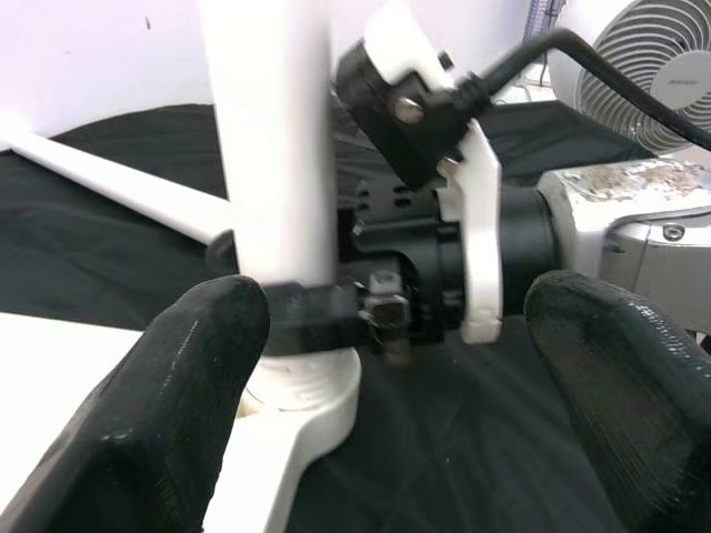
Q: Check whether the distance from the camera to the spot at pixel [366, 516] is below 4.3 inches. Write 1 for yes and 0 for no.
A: 0
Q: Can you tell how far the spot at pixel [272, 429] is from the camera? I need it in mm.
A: 192 millimetres.
